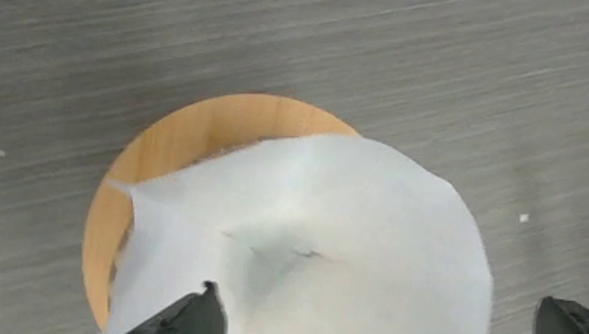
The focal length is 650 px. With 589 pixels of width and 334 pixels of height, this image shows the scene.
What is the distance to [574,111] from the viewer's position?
16.40 inches

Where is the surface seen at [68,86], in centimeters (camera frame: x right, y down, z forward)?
(-11.6, -4.1, 36.9)

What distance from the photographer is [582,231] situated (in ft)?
1.385

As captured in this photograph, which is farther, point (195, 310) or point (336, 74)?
point (336, 74)

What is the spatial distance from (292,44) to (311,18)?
1.9 cm

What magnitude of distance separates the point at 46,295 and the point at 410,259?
25.6 cm

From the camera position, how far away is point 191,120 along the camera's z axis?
0.786ft

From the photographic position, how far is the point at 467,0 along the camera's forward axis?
401mm

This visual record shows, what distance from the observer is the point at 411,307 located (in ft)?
0.603

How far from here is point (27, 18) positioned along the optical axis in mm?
365

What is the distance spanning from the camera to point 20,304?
1.216 ft

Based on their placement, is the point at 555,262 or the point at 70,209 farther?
the point at 555,262

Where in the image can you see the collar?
(360,272)

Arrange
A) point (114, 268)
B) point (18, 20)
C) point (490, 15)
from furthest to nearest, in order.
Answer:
point (490, 15)
point (18, 20)
point (114, 268)

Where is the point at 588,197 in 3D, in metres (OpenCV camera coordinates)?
(0.201, 0.020, 0.422)

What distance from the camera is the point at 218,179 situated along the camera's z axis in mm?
161

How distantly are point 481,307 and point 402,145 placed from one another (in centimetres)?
22.3

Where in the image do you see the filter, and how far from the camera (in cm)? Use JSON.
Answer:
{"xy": [307, 318], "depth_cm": 21.7}

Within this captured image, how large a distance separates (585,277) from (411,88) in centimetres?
18.1
